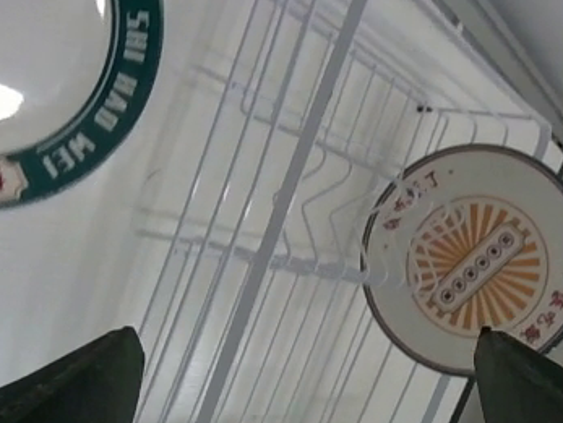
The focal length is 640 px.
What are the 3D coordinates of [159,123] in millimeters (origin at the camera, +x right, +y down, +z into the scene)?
(-73, -53, 400)

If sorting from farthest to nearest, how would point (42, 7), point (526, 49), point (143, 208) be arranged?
point (526, 49), point (143, 208), point (42, 7)

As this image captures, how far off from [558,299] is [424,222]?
0.429 ft

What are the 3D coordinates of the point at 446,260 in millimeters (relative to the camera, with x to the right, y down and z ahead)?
(145, 43, 546)

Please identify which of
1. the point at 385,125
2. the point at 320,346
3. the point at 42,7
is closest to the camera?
the point at 42,7

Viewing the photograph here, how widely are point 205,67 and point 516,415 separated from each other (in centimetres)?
33.7

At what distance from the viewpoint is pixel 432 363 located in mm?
527

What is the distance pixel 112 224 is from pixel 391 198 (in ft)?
0.864

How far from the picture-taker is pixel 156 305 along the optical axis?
445 mm

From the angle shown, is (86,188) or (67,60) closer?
(67,60)

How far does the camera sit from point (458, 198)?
544 mm

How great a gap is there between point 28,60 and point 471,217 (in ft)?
1.196

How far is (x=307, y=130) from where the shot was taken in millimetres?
332

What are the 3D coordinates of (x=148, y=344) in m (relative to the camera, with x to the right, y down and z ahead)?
(-0.093, 0.094, 0.450)

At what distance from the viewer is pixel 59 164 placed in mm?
350

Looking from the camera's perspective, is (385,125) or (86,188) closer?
(86,188)

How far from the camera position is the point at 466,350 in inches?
20.52

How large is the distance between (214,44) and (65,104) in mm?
108

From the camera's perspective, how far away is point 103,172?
0.382 meters

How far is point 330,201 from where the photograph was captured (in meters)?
0.549

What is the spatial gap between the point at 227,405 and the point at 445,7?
0.412m

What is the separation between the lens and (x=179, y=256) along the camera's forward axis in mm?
446

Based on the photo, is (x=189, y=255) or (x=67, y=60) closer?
(x=67, y=60)
